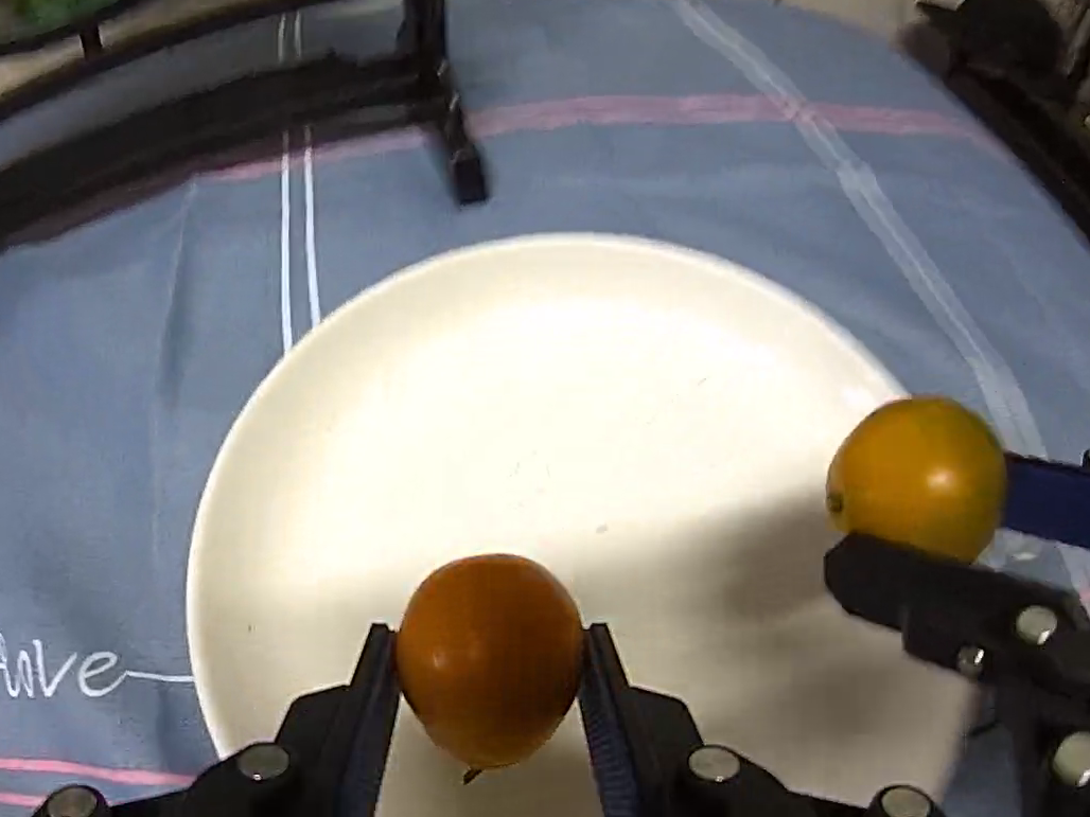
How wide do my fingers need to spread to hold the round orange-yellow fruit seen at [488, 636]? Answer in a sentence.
The breadth of the round orange-yellow fruit seen at [488, 636] is about 3.2cm.
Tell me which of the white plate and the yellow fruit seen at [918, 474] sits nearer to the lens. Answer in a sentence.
Weighing the white plate against the yellow fruit seen at [918, 474] for camera distance, the nearer is the yellow fruit.
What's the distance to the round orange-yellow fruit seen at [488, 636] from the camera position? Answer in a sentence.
The depth of the round orange-yellow fruit seen at [488, 636] is 10.2cm.
